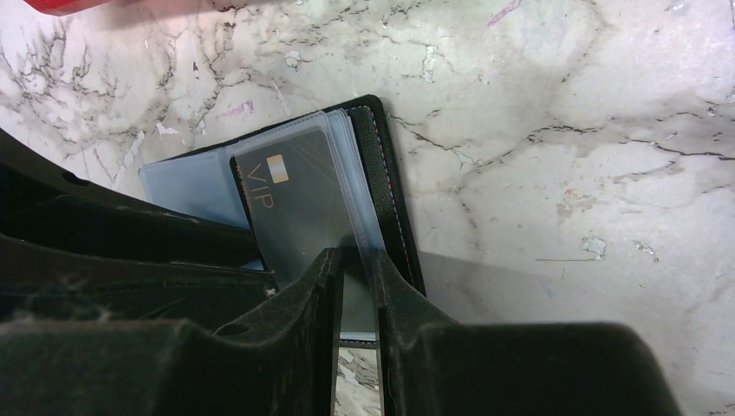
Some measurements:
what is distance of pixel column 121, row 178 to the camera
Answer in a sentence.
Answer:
The camera depth at pixel column 121, row 178 is 0.239 metres.
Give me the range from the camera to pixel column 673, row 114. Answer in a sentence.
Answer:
Pixel column 673, row 114 lies at roughly 0.099 metres from the camera.
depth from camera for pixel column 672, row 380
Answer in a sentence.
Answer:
In camera coordinates, pixel column 672, row 380 has a depth of 0.114 metres.
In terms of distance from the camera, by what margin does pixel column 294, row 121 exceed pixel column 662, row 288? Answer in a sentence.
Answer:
Pixel column 294, row 121 is farther from the camera than pixel column 662, row 288 by 0.045 metres.
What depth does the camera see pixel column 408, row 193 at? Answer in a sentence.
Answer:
The distance from the camera to pixel column 408, row 193 is 0.142 metres.
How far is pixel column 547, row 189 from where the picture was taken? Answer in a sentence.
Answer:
From the viewpoint of this photo, pixel column 547, row 189 is 0.119 metres away.
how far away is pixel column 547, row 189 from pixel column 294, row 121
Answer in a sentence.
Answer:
The distance of pixel column 294, row 121 from pixel column 547, row 189 is about 0.099 metres.
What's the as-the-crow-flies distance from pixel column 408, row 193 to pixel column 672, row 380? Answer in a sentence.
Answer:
Pixel column 408, row 193 and pixel column 672, row 380 are 0.102 metres apart.
